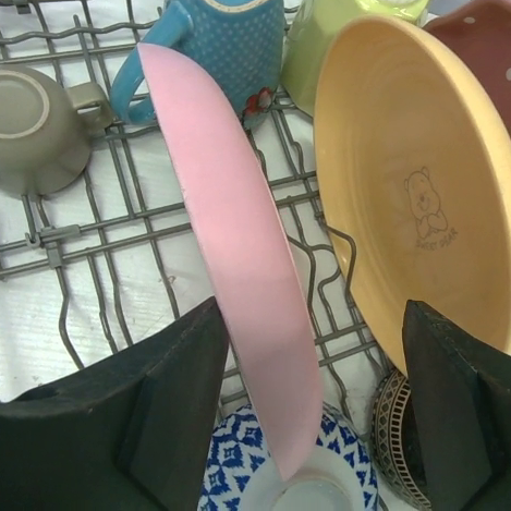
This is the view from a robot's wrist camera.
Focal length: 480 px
[request] Compute the distance between the fingertips and the blue-white bowl at (x=332, y=486).
[reply] ~0.144 m.
[request] State the lateral offset of the plate at (x=422, y=190) with respect to the gripper tips.
[reply] 0.056 m to the right.
[request] Question for the scene: gripper goes 0.065 m ahead in its facing direction — is the plate at (x=422, y=190) still beyond it?
[reply] Yes.
